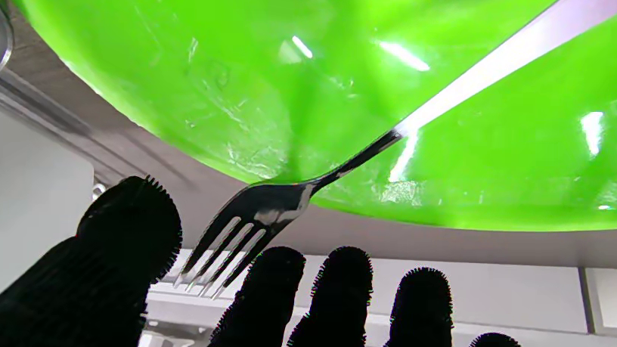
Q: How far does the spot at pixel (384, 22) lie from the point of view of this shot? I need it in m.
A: 0.12
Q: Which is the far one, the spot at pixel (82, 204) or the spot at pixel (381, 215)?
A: spot at pixel (82, 204)
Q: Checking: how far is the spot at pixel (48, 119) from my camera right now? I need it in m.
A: 0.22
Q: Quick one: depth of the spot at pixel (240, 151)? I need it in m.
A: 0.12
